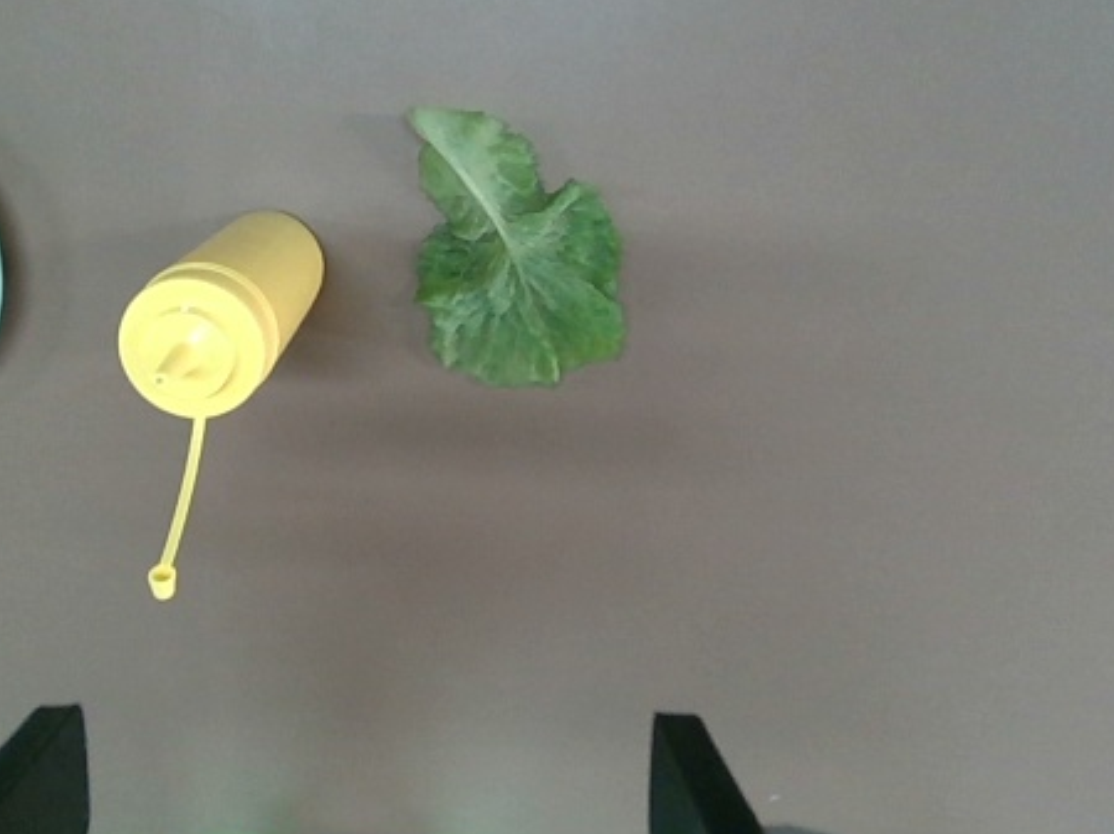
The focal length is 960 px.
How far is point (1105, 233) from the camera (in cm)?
52.8
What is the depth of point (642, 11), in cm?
50.0
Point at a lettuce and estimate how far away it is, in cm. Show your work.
Position in the image: (511, 258)
Opposite edges: (513, 130), (524, 388)
Span in the image = √((524 - 513)² + (388 - 130)²) = 258 px
Real span ≈ 14.7 cm
Depth = focal length × real span / span in the image = 960 × 14.7 / 258 = 54.7 cm
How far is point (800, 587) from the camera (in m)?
0.61
